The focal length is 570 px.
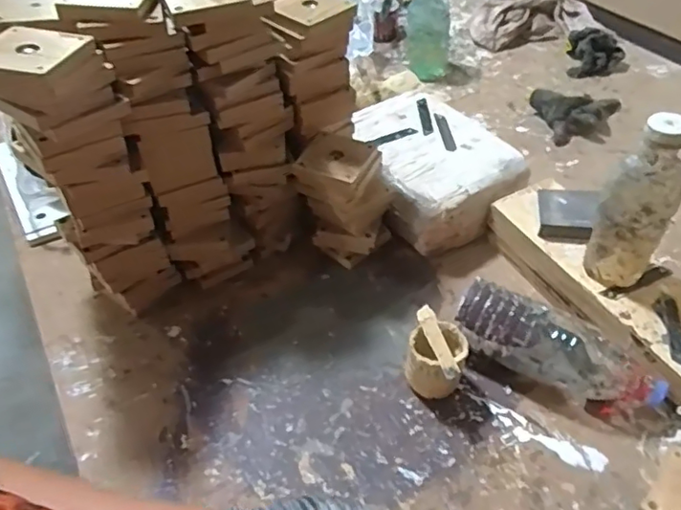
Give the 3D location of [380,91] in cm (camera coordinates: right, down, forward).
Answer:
(6.9, -28.4, 98.5)

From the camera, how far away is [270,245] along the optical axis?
820 mm

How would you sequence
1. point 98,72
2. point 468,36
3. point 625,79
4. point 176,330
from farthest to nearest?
point 468,36 > point 625,79 > point 176,330 > point 98,72

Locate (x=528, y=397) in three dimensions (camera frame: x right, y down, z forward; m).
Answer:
(0.225, 0.171, 0.682)

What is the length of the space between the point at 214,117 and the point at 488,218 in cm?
41.8

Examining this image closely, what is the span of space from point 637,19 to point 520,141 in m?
1.622

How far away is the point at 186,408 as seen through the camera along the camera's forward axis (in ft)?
2.164

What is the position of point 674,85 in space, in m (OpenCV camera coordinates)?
(0.632, -0.320, 1.077)

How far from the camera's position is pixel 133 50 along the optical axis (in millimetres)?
563

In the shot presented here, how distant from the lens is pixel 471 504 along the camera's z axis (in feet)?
1.954

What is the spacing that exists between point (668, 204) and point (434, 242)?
30.6cm

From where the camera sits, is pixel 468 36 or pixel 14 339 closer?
pixel 468 36

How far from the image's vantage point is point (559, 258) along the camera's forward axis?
2.401ft

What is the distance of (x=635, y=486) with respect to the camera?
1.999 ft

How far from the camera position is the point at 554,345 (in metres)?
0.642

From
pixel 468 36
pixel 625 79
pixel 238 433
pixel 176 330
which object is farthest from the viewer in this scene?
pixel 468 36

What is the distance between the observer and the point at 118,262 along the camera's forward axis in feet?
2.205

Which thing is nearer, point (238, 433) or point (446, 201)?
point (238, 433)

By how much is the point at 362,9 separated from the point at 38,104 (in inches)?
32.72

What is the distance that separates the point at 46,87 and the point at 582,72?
100.1cm

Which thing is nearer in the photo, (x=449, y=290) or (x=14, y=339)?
(x=449, y=290)

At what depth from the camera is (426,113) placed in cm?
90.8

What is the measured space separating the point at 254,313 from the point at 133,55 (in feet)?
1.157
